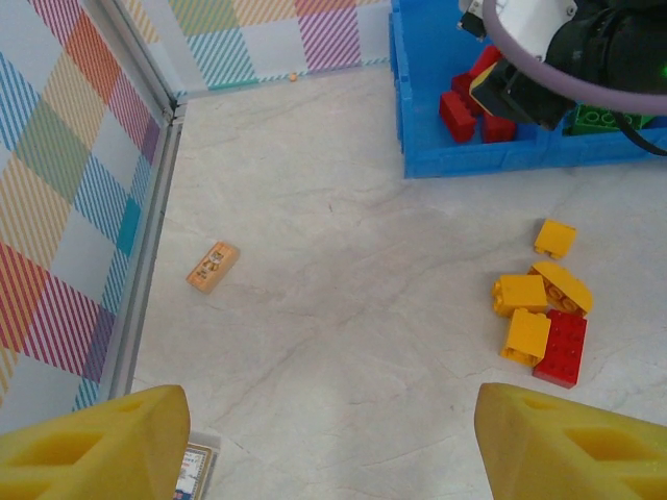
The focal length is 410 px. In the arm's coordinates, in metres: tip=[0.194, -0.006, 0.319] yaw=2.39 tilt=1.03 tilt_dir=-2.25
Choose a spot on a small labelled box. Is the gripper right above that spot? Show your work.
Small labelled box: pixel (221, 257)
Going straight down, the gripper lands at: (378, 482)
Gap right in the image ~ -0.163 m
Gap up in the image ~ 0.231 m
Image right, in the arm's axes = (cos(yaw), sin(yaw)) = (cos(2.39), sin(2.39)) = (-0.731, 0.683)
Image up, in the arm's axes = (-sin(yaw), cos(yaw)) = (-0.683, -0.731)
Move = gap right * image right + gap up * image up = -0.163 * (-0.731, 0.683) + 0.231 * (-0.683, -0.731) = (-0.039, -0.280) m
New position = tip + move = (0.194, -0.006) + (-0.039, -0.280) = (0.155, -0.286) m
Distance to move = sqrt((-0.039)**2 + (-0.280)**2) = 0.283 m
Lined up (within 0.02 m)? 0.283 >= 0.02, so no
